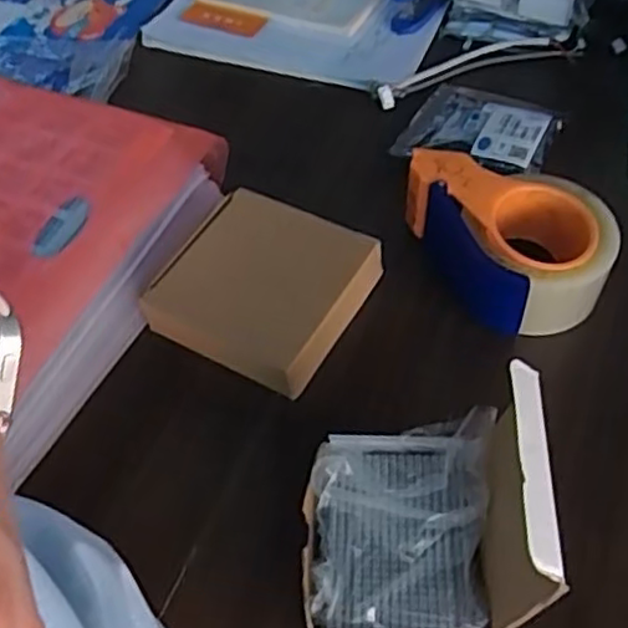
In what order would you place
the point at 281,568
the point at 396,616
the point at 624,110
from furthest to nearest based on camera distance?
the point at 624,110, the point at 281,568, the point at 396,616

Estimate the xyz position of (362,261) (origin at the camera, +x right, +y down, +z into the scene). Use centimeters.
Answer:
(3.5, -3.8, 54.7)

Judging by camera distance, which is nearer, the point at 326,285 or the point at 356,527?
the point at 356,527

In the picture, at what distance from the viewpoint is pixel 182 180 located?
0.62 m

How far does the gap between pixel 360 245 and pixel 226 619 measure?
0.878 feet

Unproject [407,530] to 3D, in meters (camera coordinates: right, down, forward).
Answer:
(0.051, 0.118, 0.418)

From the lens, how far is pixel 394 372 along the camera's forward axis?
0.56 metres

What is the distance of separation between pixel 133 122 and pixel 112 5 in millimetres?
282

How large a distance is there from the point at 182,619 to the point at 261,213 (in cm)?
29.8

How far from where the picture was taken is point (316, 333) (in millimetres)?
521

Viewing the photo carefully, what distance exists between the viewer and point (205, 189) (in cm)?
66.5

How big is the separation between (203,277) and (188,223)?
100 mm

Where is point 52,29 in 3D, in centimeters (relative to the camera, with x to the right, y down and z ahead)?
(-28.4, -31.0, 82.2)

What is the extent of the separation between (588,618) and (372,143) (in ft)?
1.45

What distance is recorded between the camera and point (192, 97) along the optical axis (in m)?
0.77

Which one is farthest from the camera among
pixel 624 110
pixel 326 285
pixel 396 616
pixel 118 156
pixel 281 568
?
pixel 624 110

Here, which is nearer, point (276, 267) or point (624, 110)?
point (276, 267)

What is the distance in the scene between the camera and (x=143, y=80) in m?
0.79

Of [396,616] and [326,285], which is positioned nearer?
[396,616]

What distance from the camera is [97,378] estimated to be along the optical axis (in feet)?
1.86

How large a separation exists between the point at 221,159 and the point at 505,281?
28.2 centimetres

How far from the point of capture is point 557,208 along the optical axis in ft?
1.81

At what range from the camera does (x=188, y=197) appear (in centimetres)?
64.1
